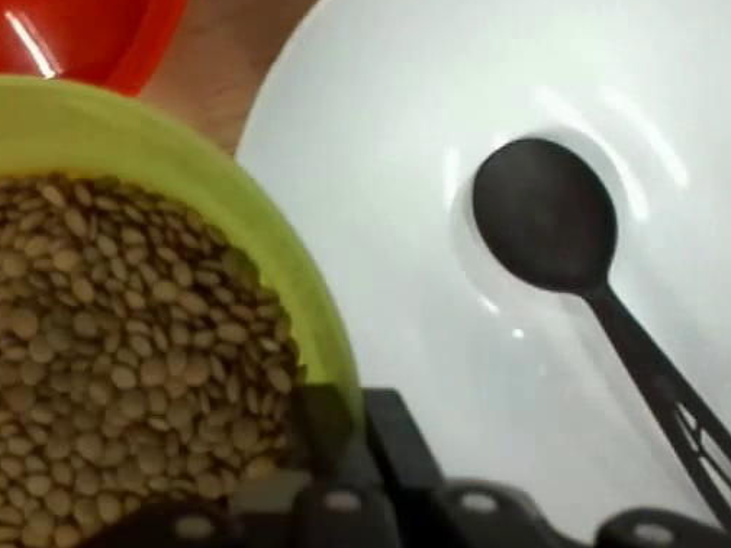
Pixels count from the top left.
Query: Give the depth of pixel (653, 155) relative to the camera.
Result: 324 mm.
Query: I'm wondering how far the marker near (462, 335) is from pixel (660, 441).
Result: Not in frame.
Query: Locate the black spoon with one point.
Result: (547, 216)
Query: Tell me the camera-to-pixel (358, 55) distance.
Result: 280 mm.
